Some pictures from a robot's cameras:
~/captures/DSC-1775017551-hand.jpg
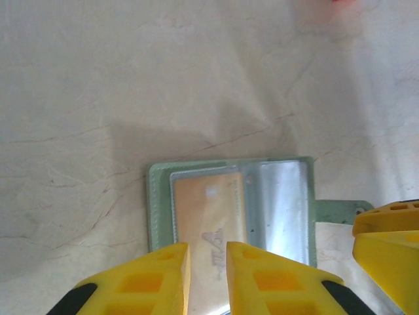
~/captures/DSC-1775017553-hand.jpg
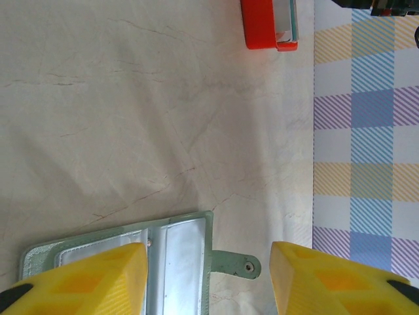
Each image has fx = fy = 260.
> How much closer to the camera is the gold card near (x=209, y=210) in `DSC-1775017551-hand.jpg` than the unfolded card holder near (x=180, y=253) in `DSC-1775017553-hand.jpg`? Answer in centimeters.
4.1
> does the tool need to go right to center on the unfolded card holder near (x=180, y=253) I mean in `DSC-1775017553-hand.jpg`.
no
